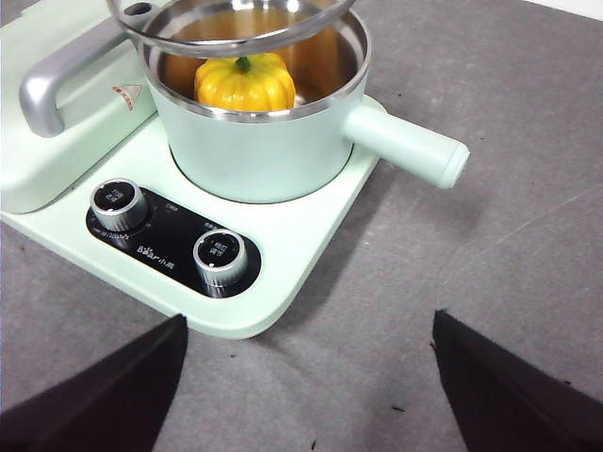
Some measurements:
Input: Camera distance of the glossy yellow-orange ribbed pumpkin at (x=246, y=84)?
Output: Somewhere near 32.2 cm.
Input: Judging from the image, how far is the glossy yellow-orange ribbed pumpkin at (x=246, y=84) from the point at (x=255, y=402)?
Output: That's roughly 23.0 cm.
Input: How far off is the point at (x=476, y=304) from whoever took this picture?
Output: I'd estimate 34.0 cm.
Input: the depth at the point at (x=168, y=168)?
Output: Depth: 33.6 cm.
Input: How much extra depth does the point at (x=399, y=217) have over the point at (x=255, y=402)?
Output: About 9.6 cm.
